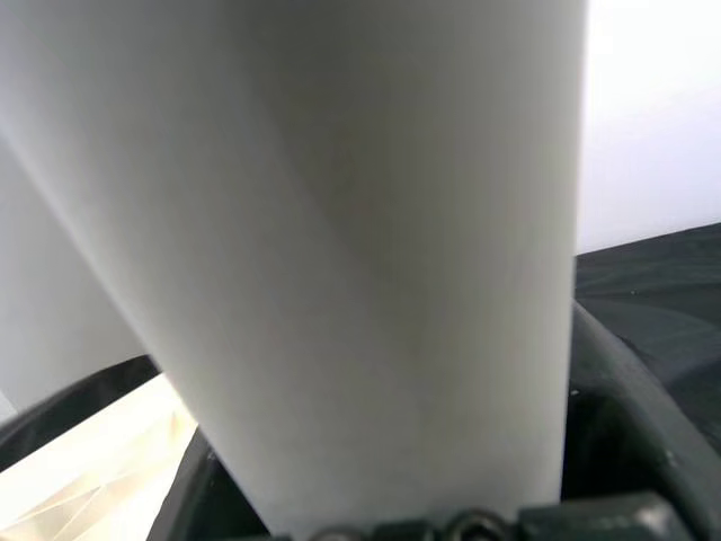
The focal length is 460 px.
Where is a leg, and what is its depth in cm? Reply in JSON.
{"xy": [337, 247], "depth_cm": 4.8}
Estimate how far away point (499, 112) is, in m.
0.046
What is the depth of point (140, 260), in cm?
5.2
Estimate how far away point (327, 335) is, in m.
0.052
